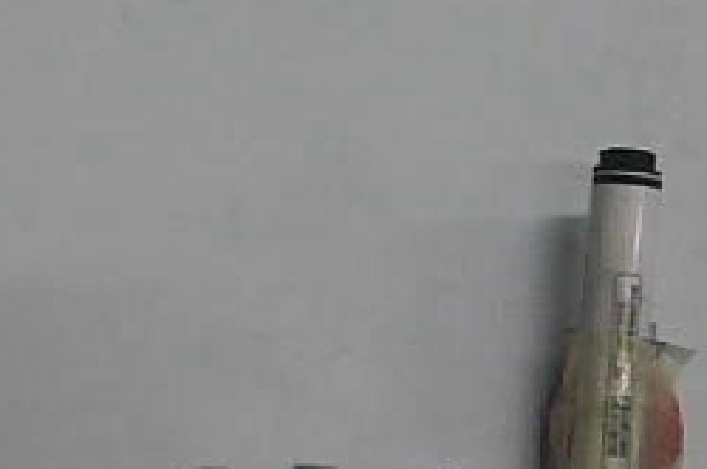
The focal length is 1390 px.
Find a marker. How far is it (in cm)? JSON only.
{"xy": [606, 388], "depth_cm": 30.9}
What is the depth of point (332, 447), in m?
0.328
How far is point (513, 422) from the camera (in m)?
0.332
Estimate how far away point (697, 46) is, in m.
0.350
